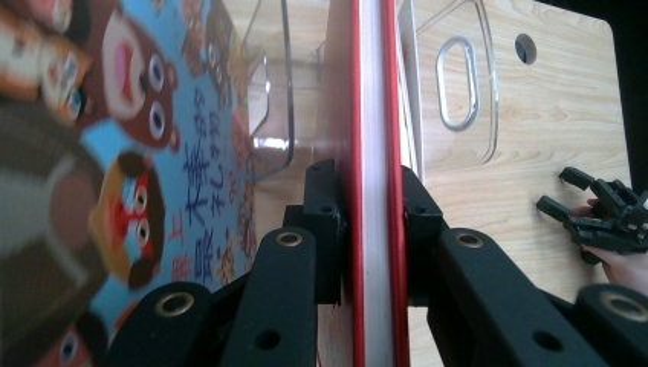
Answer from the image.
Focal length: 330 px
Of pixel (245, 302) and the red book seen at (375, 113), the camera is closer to pixel (245, 302).
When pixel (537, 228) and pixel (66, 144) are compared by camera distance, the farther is pixel (537, 228).
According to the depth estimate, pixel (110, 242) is 9.3 cm from the camera.
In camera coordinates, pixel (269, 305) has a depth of 5.7 cm.
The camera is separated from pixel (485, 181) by 45.1 cm.
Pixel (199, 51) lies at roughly 17.9 cm from the camera.
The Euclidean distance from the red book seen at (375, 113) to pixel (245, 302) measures 5.5 cm.
